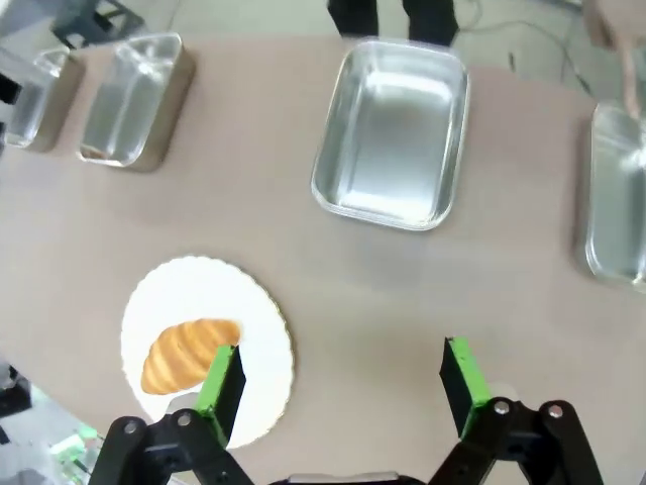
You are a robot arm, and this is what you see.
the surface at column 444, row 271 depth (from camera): 34.6 cm
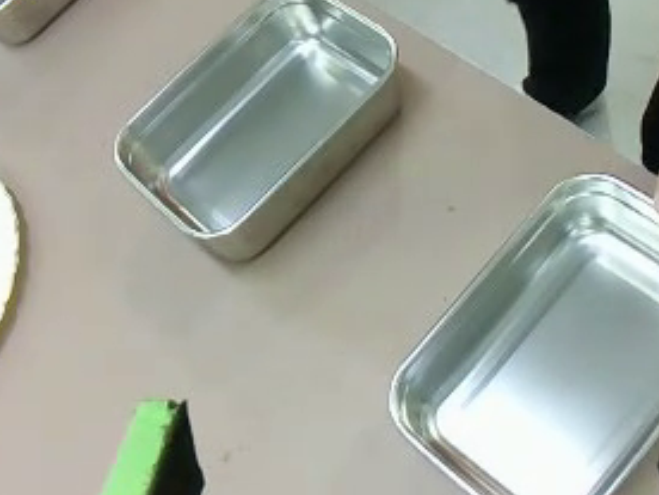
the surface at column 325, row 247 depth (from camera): 55.8 cm
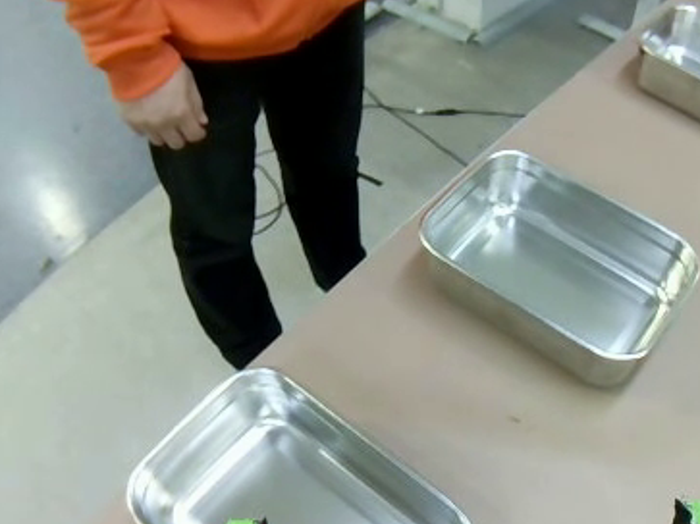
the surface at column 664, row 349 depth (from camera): 47.5 cm
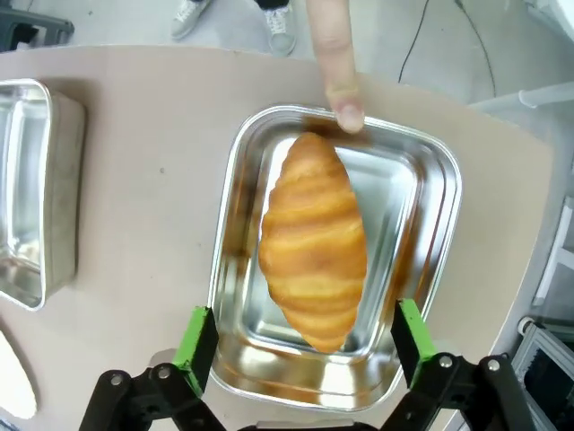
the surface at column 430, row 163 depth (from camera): 18.1 cm
